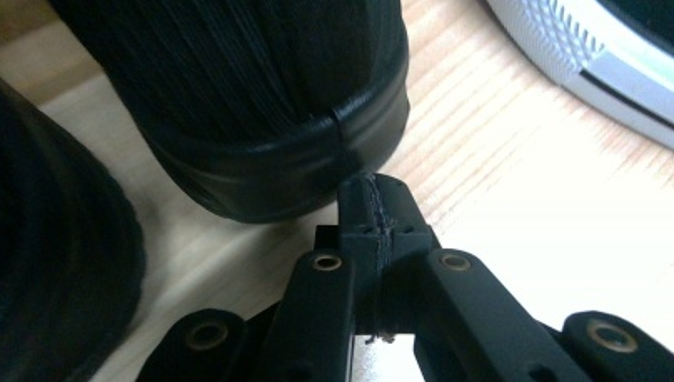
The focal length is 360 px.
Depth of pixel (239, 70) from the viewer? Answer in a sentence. The distance from the camera to pixel (239, 70) is 74 mm.
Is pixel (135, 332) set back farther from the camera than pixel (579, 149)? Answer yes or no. No.
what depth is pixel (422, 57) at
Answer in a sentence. From the lens, pixel (422, 57) is about 156 mm away.
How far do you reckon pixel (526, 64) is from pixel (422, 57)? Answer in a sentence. A string stretched from pixel (526, 64) to pixel (422, 57) would measure 47 mm.
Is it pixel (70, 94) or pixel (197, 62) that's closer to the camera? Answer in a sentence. For pixel (70, 94) versus pixel (197, 62), closer to the camera is pixel (197, 62).
